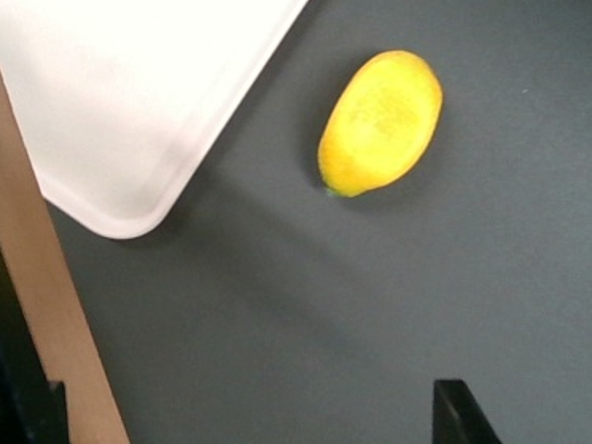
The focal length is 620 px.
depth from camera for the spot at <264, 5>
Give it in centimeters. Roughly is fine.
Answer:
Roughly 35 cm
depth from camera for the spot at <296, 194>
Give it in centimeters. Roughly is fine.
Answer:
Roughly 37 cm
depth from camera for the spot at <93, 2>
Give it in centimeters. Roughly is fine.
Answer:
Roughly 35 cm
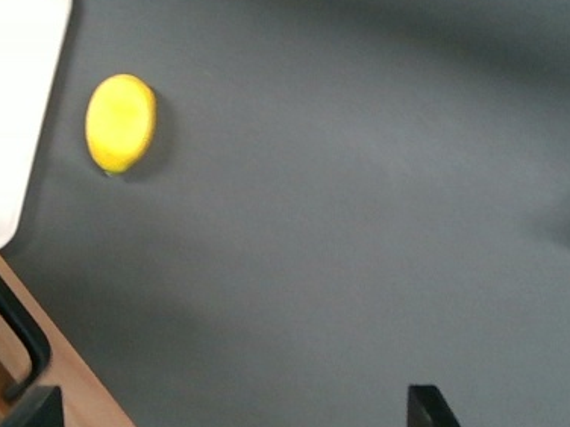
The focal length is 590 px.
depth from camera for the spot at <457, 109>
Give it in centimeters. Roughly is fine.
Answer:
Roughly 55 cm
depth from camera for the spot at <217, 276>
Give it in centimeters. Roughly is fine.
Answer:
Roughly 55 cm
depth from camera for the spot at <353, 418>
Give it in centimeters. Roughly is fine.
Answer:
Roughly 57 cm
